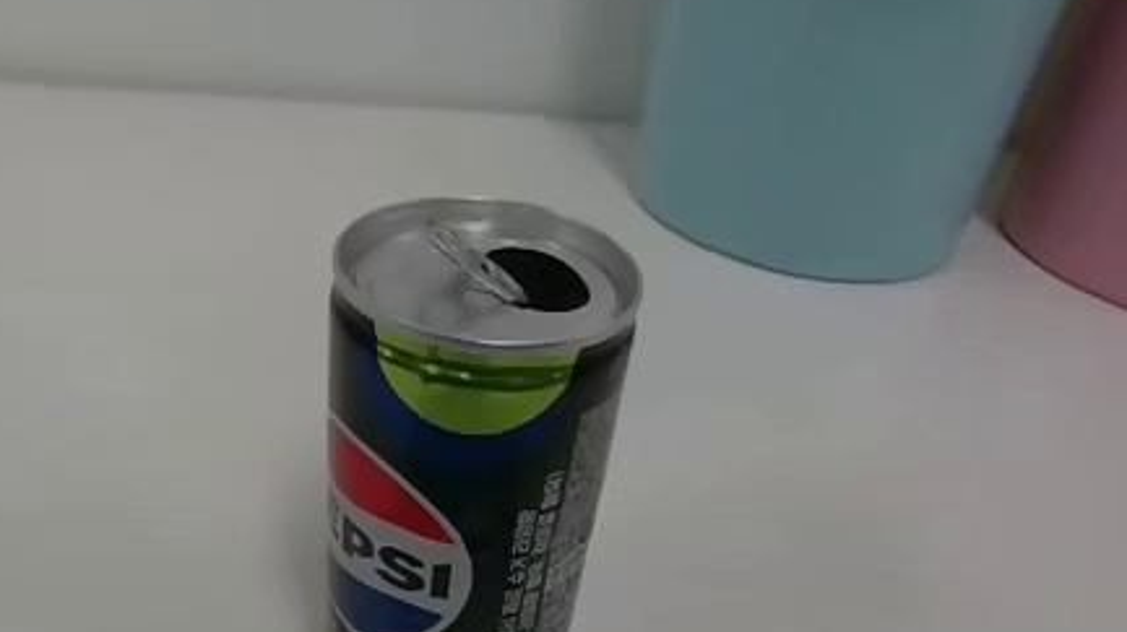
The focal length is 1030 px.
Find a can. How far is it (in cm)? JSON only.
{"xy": [475, 394], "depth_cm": 15.7}
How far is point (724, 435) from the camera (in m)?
0.316
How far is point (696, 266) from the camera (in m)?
0.417
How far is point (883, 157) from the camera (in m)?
0.384
